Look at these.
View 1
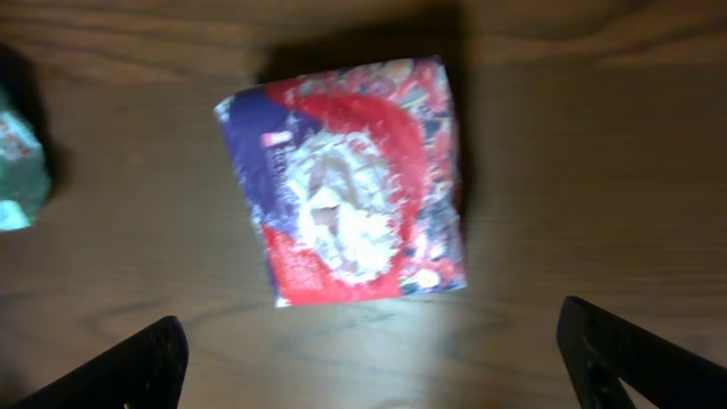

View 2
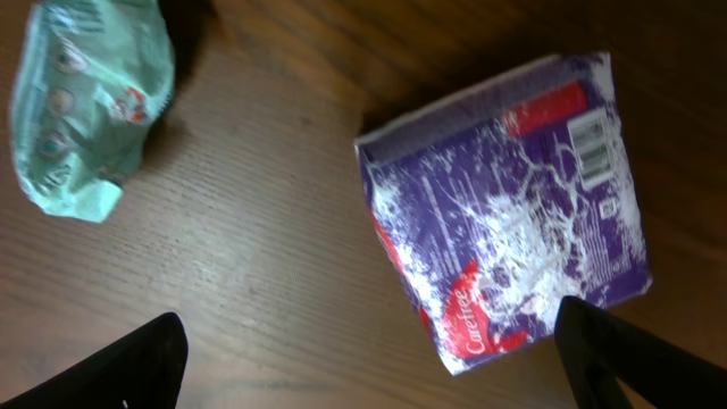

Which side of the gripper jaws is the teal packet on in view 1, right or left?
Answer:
Left.
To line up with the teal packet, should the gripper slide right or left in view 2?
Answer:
Left.
